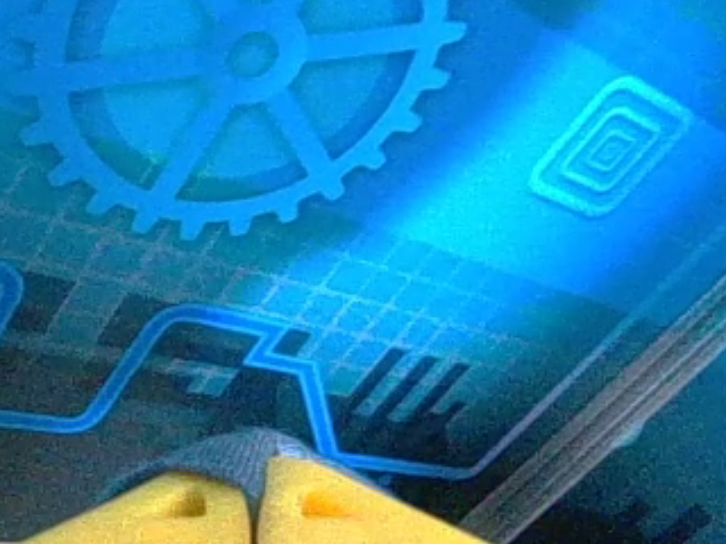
**In the actual world, the surface at (78, 461) is how far from the surface at (71, 164), in inches?**
11.8in.

**Tell me how far into the scene the surface at (305, 53) sits, measured from the camera. Give it in inches.**
21.1in.

**Say the depth of the surface at (316, 386). Give it in inches.**
30.9in.

**From this vantage point, how far off is the surface at (12, 100), in inches?**
18.5in.

**I want to know how far the surface at (12, 100) is from the surface at (316, 386). Give it in inches.**
15.7in.

